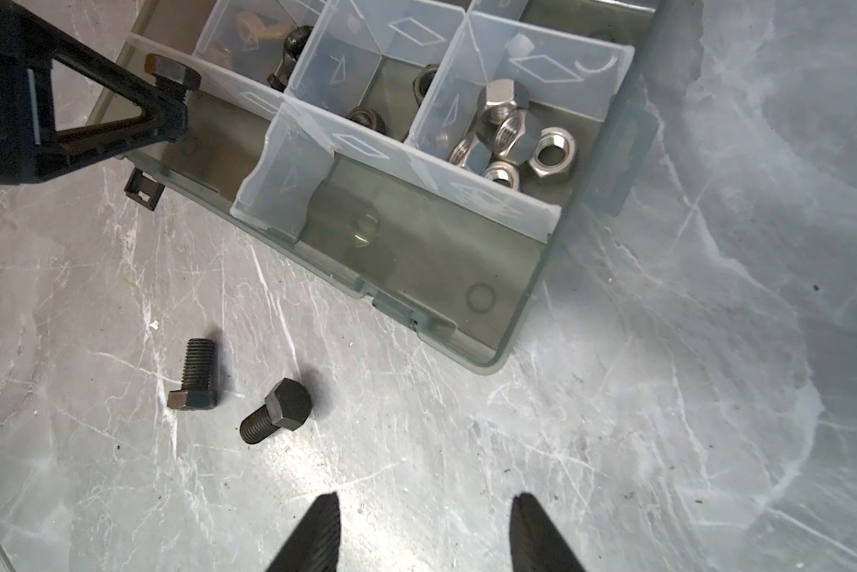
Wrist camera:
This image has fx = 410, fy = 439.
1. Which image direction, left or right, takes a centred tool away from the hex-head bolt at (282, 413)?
Right.
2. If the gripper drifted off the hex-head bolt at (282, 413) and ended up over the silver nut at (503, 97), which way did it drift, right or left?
Right.
